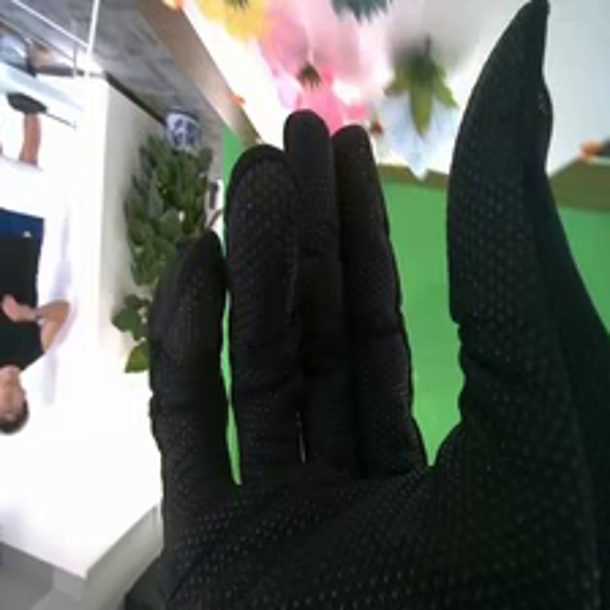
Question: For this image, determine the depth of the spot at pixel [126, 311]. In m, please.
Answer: 2.703 metres

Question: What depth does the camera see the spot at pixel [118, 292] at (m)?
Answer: 2.674 metres

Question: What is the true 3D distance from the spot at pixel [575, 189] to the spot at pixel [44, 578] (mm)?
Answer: 3633 millimetres

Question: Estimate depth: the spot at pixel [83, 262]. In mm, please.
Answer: 2534 millimetres

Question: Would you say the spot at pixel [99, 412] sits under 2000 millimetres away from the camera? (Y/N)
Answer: N

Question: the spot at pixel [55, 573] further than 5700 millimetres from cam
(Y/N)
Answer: N

